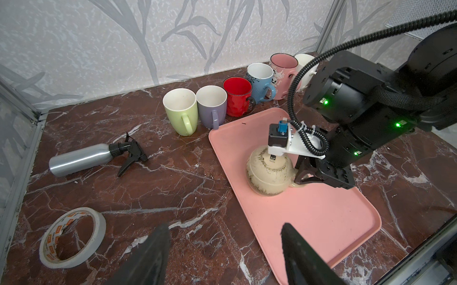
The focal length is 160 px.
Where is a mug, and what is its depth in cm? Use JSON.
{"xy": [180, 99], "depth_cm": 43.3}
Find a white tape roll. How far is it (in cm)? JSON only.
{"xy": [50, 259], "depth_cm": 27.6}
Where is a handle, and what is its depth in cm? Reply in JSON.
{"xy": [213, 112], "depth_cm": 42.1}
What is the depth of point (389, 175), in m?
0.42
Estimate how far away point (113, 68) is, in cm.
53.5
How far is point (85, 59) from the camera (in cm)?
48.8
